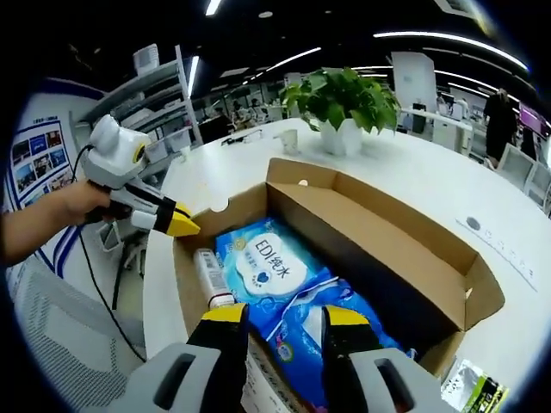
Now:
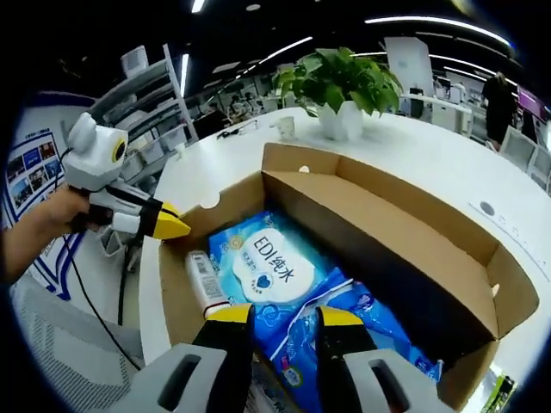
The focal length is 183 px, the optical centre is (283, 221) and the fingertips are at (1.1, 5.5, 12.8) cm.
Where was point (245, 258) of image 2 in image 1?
[247, 257]
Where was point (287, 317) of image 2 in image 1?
[282, 306]
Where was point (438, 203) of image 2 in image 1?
[424, 219]
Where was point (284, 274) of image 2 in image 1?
[281, 271]
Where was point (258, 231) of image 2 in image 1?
[260, 234]
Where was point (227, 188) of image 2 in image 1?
[235, 195]
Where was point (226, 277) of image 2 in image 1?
[230, 273]
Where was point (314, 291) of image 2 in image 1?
[304, 285]
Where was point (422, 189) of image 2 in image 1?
[411, 207]
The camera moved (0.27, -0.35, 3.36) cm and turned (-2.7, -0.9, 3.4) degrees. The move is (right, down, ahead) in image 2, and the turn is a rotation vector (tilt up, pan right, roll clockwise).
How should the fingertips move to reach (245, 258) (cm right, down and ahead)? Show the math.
Same point in image 1: (247, 257)
Lens distortion: small
With the camera's turn undone = (247, 257) rotated by (2.7, 0.9, -3.4) degrees = (252, 250)
Parallax in y = 250 - 258 = -8 px, too small to triangulate
Depth by eye ~ 20.7 cm
Right of the camera ~ -4.4 cm
Down from the camera ~ 4.4 cm
From the fingertips = (right, down, depth) - fingertips = (-4.4, 4.4, 20.7) - (1.1, 5.5, 12.8) = (-5.5, -1.1, 7.9) cm
Between the fingers? no
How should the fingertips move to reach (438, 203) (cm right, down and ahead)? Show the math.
Same point in image 1: (424, 219)
Lens distortion: too large to triangulate
Depth by eye ~ 17.0 cm
Right of the camera ~ 19.8 cm
Down from the camera ~ -2.3 cm
From the fingertips = (right, down, depth) - fingertips = (19.8, -2.3, 17.0) - (1.1, 5.5, 12.8) = (18.7, -7.8, 4.2) cm
Between the fingers? no
